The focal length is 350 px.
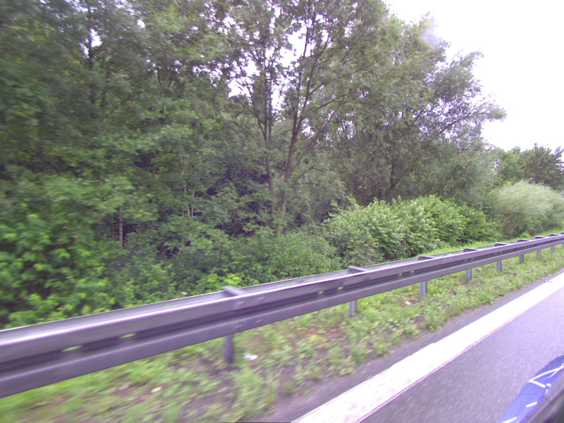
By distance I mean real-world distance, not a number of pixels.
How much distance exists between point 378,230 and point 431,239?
10.1 feet

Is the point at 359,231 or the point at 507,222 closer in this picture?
the point at 359,231

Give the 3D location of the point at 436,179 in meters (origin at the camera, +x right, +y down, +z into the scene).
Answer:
(8.94, -1.80, 20.86)

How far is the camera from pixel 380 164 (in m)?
22.6

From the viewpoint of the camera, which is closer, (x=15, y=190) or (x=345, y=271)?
(x=15, y=190)

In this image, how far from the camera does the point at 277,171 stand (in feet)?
45.6

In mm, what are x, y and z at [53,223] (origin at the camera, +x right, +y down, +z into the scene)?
(-4116, 213, 6052)

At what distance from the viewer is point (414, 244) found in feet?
51.9

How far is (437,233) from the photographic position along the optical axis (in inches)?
702

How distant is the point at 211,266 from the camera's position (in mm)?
9402

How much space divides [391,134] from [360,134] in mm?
2097

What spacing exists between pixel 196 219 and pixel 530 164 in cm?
5420

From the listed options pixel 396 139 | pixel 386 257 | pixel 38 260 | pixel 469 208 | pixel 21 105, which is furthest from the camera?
pixel 396 139

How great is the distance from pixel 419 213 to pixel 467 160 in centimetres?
612

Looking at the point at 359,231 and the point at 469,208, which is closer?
the point at 359,231

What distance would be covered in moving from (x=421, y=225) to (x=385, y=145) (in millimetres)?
6368

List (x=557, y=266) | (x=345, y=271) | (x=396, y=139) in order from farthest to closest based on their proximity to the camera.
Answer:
(x=396, y=139), (x=345, y=271), (x=557, y=266)

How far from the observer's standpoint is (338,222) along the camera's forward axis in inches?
596

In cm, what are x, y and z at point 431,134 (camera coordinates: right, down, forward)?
(930, -463, 2250)

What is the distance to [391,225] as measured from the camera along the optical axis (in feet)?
49.5

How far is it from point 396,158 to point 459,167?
3.73 m

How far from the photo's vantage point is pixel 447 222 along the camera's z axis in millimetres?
17629

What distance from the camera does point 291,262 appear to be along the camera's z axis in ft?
35.6
